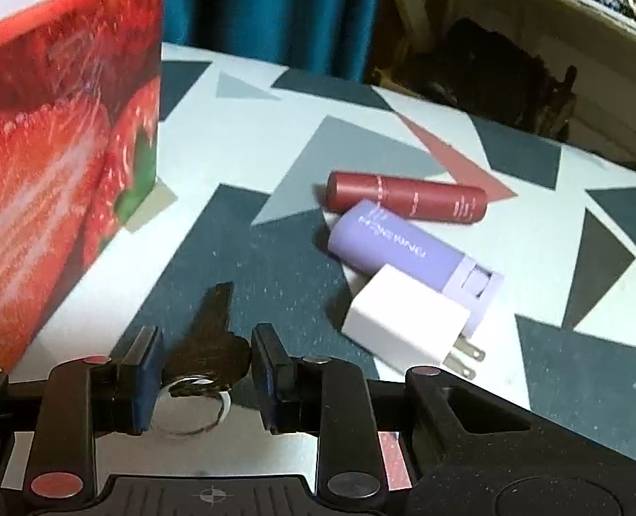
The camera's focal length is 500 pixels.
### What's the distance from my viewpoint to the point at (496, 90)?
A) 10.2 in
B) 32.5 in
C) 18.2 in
B

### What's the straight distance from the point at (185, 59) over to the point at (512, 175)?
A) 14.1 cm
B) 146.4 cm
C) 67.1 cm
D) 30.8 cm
D

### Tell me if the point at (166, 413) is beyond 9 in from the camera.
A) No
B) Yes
A

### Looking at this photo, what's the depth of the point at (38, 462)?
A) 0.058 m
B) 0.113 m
A

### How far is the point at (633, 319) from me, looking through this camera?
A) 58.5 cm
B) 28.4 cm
B

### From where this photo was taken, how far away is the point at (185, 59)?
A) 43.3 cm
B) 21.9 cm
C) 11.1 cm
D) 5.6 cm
A

